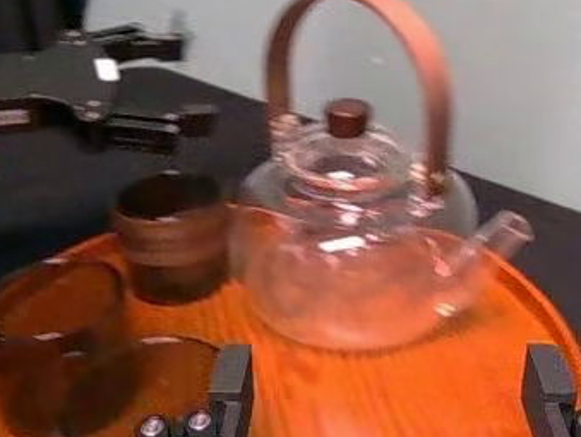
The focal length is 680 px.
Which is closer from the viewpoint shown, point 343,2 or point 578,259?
point 578,259

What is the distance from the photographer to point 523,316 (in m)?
0.378

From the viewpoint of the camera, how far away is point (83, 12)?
1.023 m

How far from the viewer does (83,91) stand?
386 mm

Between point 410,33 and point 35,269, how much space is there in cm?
22.0

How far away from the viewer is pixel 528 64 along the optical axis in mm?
490

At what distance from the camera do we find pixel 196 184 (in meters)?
0.446

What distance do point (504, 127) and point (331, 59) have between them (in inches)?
7.90

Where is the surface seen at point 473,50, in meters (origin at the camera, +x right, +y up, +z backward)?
(0.147, 0.135, -0.523)

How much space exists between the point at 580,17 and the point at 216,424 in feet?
1.334

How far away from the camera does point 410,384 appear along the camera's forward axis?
13.32 inches

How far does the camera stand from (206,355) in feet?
0.928

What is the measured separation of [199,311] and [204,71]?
19.21 inches

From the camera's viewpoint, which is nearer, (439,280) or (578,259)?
(439,280)

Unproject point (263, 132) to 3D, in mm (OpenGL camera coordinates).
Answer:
(-26, 86, -673)

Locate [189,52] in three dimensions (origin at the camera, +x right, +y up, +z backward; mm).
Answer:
(-125, 208, -846)

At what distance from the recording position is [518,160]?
52.6cm

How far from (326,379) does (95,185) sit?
0.316 meters

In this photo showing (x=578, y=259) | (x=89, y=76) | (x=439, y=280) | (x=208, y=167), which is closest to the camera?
(x=439, y=280)

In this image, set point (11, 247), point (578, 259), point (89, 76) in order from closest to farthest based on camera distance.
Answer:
point (89, 76)
point (578, 259)
point (11, 247)

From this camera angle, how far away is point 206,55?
0.820 m

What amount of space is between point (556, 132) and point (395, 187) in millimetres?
216

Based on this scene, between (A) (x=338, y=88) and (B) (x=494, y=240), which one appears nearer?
(B) (x=494, y=240)
